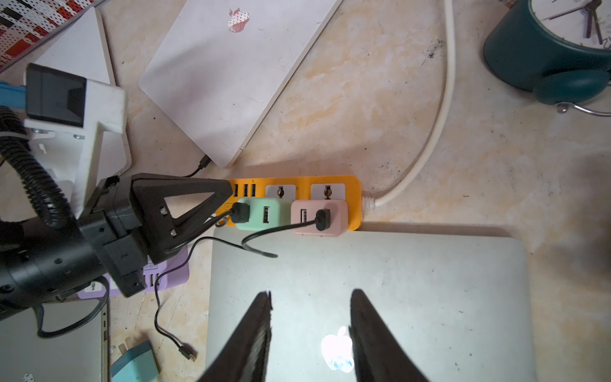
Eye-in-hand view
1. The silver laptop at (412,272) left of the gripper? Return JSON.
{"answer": false}
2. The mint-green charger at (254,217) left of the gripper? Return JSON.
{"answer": true}
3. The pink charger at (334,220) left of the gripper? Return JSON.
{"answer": false}
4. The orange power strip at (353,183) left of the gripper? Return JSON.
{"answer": false}
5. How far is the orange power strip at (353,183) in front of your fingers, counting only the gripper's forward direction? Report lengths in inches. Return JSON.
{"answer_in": 4.7}
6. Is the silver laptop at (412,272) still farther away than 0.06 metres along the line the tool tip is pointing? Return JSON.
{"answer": true}
